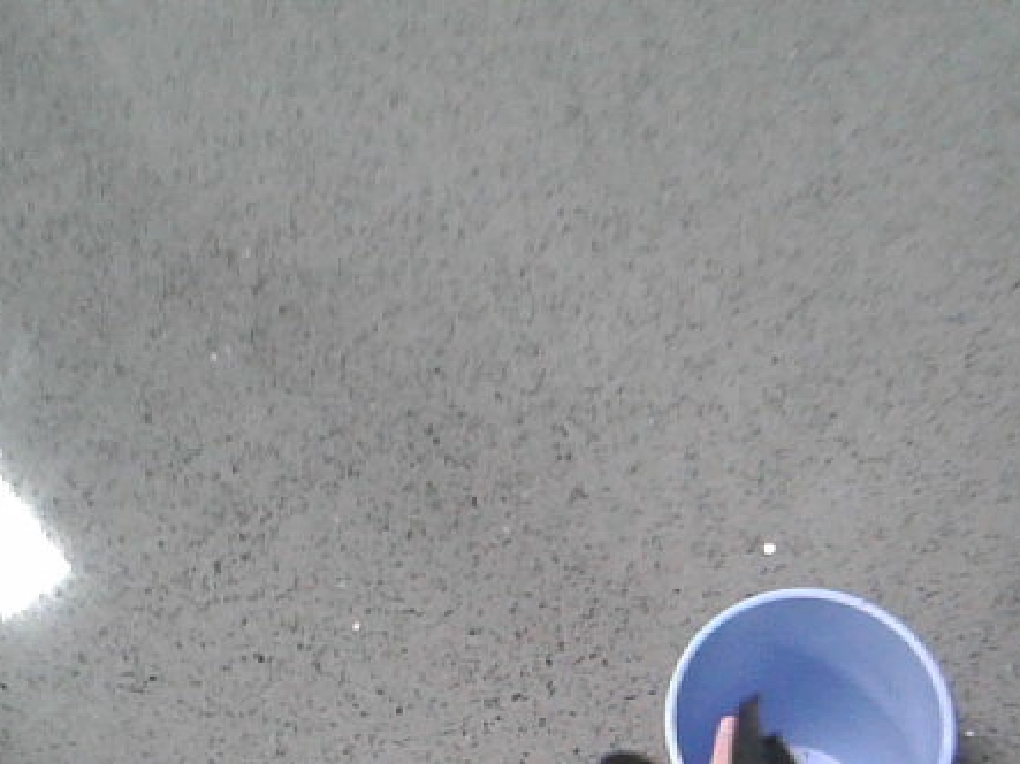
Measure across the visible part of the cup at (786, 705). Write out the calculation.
True size: about 7.8 cm
Edges: (676, 670), (951, 757)
Apparent size = sqrt((951 - 676)^2 + (757 - 670)^2) = 288 px
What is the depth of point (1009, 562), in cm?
44.7
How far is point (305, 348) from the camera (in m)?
0.519
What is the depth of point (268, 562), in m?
0.466
